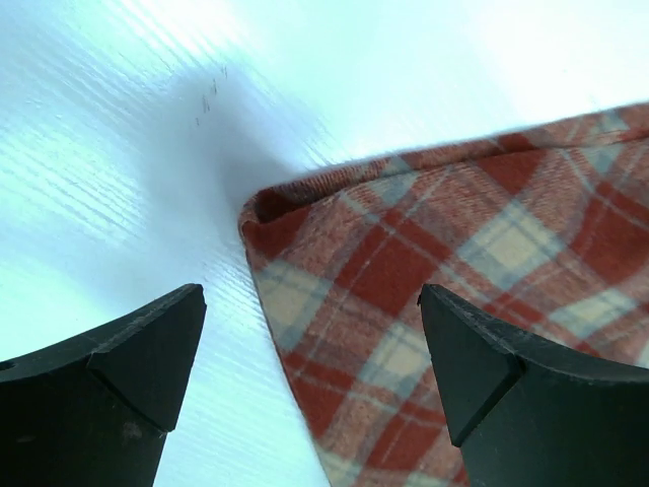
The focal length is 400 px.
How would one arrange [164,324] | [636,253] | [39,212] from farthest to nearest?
[636,253], [39,212], [164,324]

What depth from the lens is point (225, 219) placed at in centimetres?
18.2

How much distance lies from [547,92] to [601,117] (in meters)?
0.042

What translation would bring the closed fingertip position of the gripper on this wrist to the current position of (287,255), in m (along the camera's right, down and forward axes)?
(-0.012, -0.011, 0.038)

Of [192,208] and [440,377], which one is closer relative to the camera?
[440,377]

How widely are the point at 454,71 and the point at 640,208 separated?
0.156m

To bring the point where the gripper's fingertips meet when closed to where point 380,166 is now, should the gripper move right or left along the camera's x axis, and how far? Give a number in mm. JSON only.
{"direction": "right", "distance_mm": 33}

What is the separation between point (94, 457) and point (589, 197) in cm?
26.5

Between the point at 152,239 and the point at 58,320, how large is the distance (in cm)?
5.8

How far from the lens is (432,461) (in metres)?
0.269

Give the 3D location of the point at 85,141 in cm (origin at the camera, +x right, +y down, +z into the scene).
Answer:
(-9.6, -4.2, 15.7)

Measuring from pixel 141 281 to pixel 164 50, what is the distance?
0.100 m

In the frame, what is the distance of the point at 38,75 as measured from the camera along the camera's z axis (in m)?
0.146

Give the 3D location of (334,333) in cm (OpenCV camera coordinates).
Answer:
(0.5, 4.8, 21.3)

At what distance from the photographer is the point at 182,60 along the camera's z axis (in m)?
0.156

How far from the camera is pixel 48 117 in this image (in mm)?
151

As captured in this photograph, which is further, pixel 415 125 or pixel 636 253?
pixel 636 253

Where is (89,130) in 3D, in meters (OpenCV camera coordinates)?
(-0.094, -0.046, 0.156)

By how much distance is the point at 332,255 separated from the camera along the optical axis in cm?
19.6

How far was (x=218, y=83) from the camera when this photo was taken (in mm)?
162

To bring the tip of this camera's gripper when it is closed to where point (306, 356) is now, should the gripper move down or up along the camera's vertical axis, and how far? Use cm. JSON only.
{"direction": "down", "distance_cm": 4.4}

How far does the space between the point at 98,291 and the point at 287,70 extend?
13.0cm

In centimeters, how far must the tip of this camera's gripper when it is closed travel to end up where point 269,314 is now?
5.6

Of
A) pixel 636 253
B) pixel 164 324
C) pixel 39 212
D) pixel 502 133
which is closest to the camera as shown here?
pixel 164 324

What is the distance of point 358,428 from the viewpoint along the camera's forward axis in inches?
9.58

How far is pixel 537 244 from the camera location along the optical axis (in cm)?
23.4

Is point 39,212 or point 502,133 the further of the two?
point 502,133
